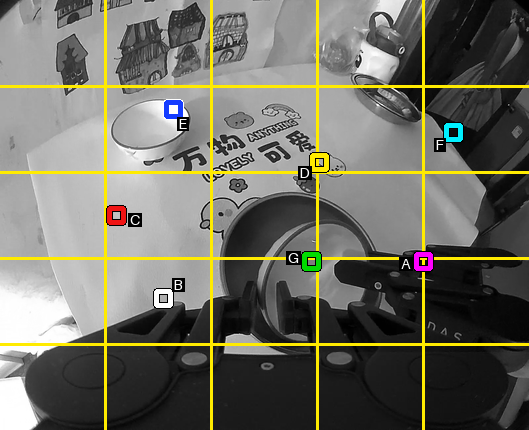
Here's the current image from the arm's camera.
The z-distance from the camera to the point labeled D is 12 inches.
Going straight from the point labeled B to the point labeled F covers 53 inches.
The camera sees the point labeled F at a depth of 35 inches.
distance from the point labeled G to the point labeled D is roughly 7 inches
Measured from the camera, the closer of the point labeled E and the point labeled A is the point labeled A.
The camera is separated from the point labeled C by 8 inches.
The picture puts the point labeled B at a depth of 7 inches.
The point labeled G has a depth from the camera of 7 inches.
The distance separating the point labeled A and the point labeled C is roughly 11 inches.
